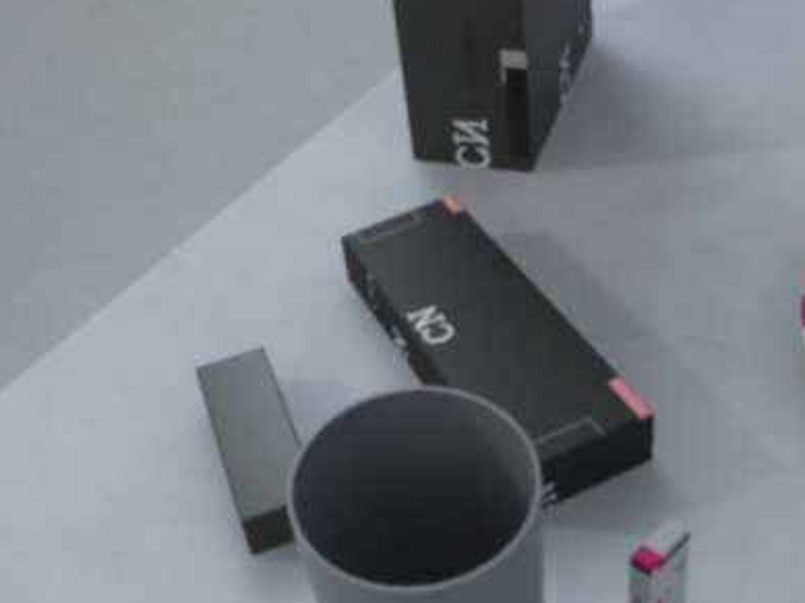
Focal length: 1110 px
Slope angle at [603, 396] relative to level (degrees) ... 0
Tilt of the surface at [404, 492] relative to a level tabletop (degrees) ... 88
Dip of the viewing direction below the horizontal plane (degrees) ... 42
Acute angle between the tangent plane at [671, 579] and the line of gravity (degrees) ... 0
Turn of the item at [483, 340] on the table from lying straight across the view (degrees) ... 64
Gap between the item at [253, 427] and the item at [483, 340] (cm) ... 4.8
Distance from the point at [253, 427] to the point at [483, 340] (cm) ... 8.6
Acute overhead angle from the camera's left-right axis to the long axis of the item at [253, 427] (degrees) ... 70
